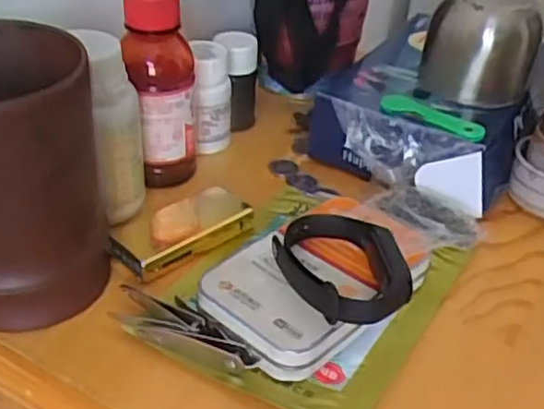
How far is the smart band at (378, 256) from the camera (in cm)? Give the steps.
Edge pixels: (277, 267), (409, 267)
Actual span ≈ 5.9 cm
Span in pixels = 409 − 277 = 132 px
Focal length ≈ 680 px
Depth = focal length × actual span ÷ span in pixels = 680 × 5.9 ÷ 132 = 30.4 cm
